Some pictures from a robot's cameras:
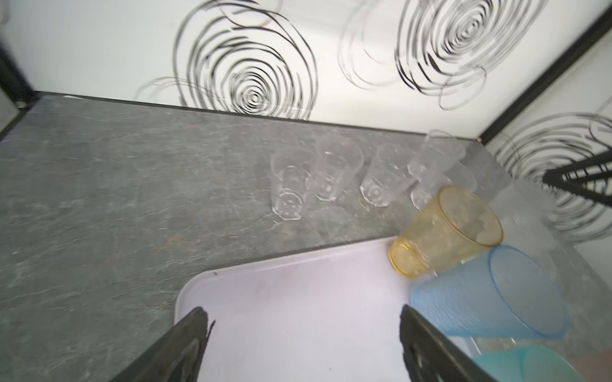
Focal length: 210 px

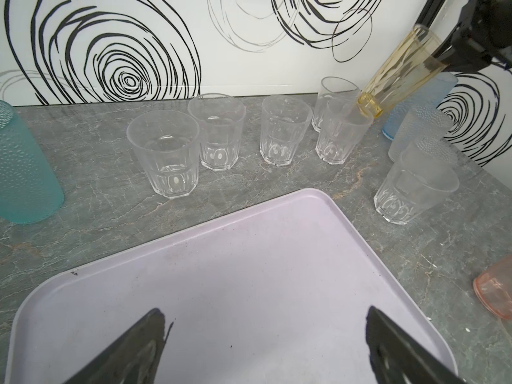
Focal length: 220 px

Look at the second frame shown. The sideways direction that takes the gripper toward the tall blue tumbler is left.
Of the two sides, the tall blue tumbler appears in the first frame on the right.
